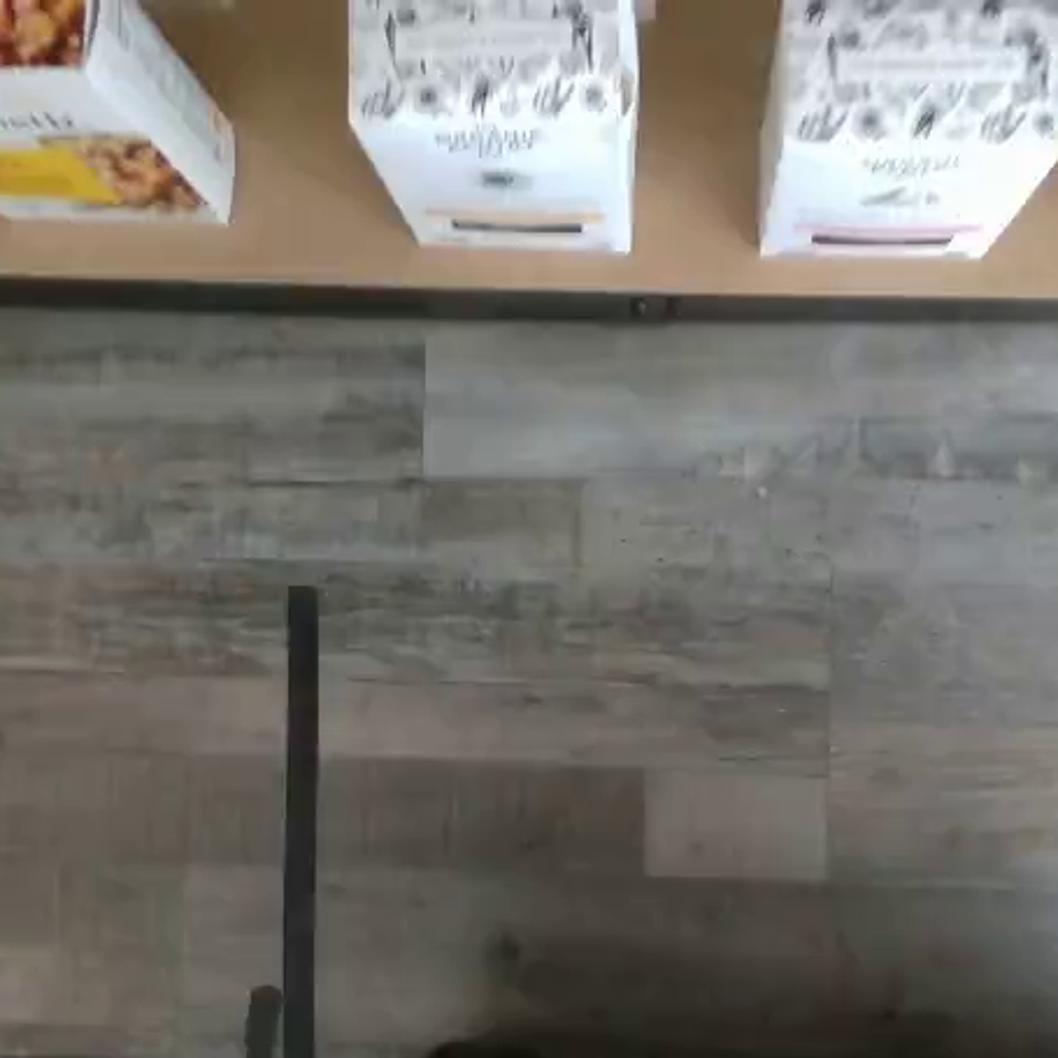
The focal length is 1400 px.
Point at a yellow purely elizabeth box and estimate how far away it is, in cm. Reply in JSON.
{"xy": [49, 105], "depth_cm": 63.7}
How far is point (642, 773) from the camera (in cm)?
83.1
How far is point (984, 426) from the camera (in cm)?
82.8
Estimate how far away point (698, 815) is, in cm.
82.6
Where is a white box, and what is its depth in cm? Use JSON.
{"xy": [494, 105], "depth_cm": 60.4}
